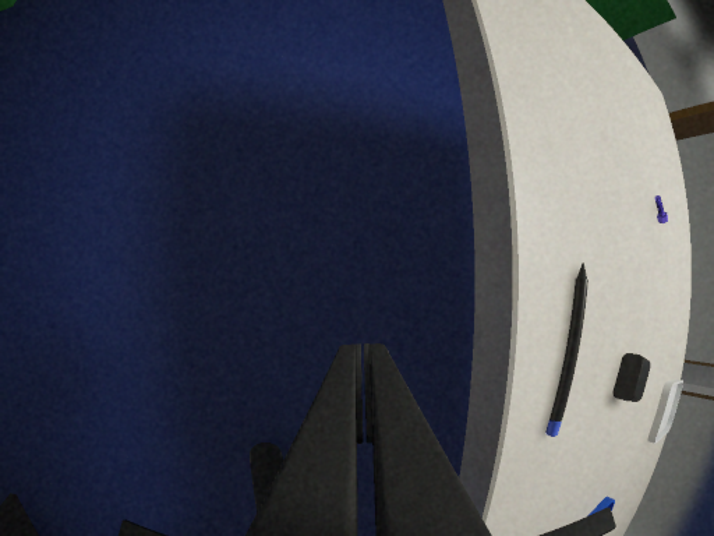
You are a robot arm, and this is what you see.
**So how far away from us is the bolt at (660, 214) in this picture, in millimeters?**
Depth: 217 mm.

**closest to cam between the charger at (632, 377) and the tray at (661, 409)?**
The charger is nearer.

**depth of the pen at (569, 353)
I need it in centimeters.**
Its depth is about 14 cm.

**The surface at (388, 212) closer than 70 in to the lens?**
Yep

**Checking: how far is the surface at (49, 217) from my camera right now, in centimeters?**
About 51 cm from the camera.

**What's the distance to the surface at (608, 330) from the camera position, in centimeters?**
Roughly 17 cm.

